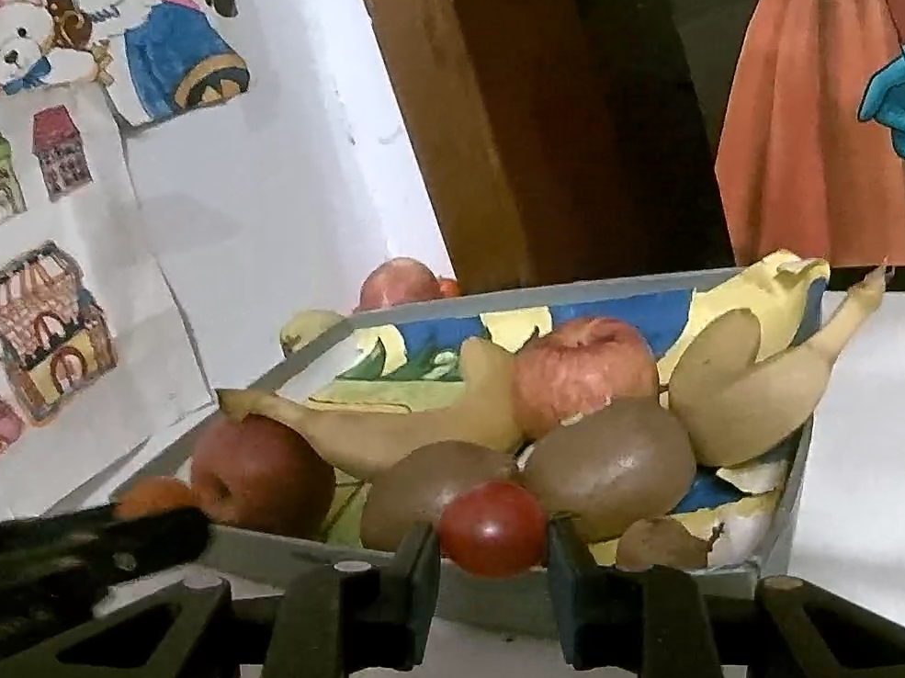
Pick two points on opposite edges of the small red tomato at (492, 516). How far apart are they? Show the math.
Actual size: about 2.0 cm
Edges: (492, 481), (492, 576)
Size in pixels = 576 - 481 = 95 px
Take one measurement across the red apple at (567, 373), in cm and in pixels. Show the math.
Actual size: about 6.3 cm
Edges: (512, 393), (649, 346)
Size in pixels = sqrt((649 - 512)^2 + (393 - 346)^2) = 145 px
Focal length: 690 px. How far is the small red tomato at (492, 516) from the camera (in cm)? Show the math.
Depth = focal length * actual size / size in pixels = 690 * 2.0 / 95 = 14.5 cm
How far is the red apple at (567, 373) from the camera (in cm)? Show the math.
Depth = focal length * actual size / size in pixels = 690 * 6.3 / 145 = 30.0 cm
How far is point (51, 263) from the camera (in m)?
0.380
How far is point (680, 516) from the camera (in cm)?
24.8
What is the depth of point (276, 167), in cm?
52.9
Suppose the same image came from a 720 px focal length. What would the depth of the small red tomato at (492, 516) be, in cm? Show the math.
Depth = focal length * actual size / size in pixels = 720 * 2.0 / 95 = 15.2 cm
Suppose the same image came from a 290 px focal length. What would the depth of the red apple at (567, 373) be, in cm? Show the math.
Depth = focal length * actual size / size in pixels = 290 * 6.3 / 145 = 12.6 cm
